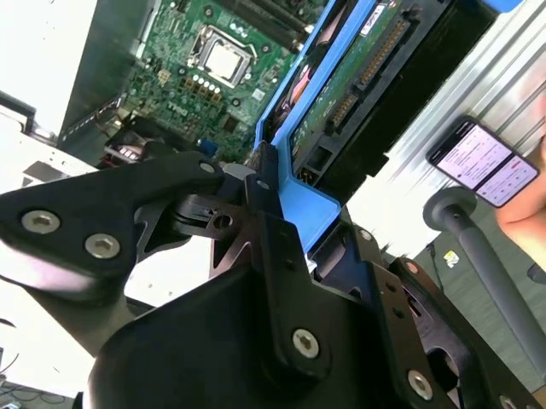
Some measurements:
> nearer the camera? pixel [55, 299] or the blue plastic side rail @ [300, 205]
Pixel [55, 299] is closer to the camera.
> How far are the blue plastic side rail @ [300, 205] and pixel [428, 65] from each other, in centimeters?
It comes to 6.3 centimeters.
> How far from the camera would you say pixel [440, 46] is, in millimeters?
The depth is 103 millimeters.
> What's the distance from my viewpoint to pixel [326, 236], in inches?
Looks like 5.3 inches.
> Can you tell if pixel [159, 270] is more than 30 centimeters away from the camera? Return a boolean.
true
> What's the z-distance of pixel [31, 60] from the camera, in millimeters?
Roughly 273 millimeters.
